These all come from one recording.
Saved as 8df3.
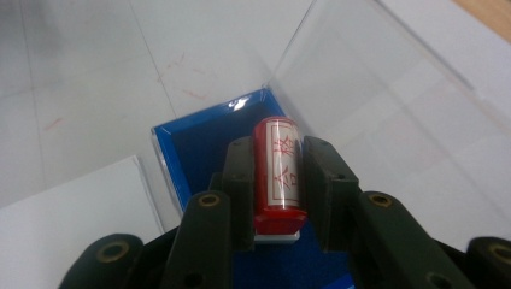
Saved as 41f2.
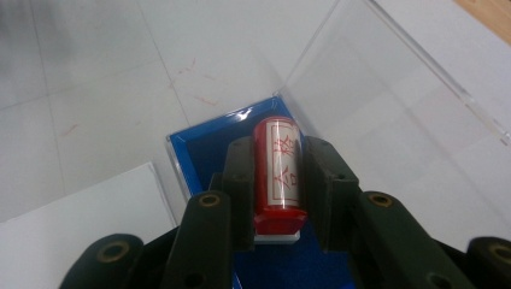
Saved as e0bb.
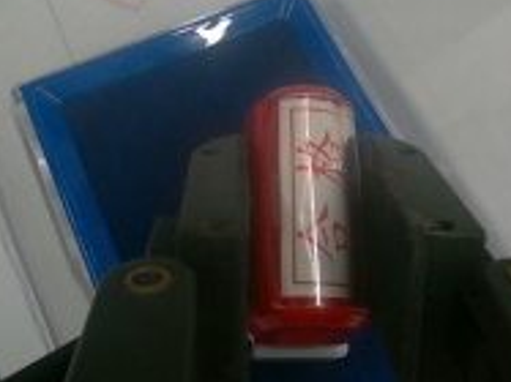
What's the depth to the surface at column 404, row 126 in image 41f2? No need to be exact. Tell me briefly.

Approximately 20 cm.

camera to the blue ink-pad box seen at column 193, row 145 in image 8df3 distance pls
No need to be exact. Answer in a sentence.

The blue ink-pad box seen at column 193, row 145 in image 8df3 sits about 16 cm away.

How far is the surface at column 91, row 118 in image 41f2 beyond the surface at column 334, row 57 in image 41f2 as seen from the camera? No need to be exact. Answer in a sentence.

It's 4 cm deeper.

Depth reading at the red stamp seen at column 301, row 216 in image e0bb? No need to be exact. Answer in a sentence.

I'd say 9 cm.

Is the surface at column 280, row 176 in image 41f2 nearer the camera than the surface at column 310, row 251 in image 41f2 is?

Yes

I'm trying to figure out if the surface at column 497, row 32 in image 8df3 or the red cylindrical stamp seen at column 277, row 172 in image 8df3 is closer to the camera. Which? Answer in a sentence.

It looks like the red cylindrical stamp seen at column 277, row 172 in image 8df3 is nearer.

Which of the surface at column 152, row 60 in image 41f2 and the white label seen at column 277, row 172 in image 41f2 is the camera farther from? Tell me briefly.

the surface at column 152, row 60 in image 41f2

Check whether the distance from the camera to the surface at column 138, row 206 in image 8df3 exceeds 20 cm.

No

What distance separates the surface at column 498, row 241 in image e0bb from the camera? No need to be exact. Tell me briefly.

16 cm, roughly.

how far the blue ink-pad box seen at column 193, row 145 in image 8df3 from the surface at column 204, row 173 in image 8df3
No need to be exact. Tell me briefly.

Looks like 2 cm.

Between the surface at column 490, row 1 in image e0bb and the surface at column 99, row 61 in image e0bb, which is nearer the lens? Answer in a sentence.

The surface at column 99, row 61 in image e0bb is in front.

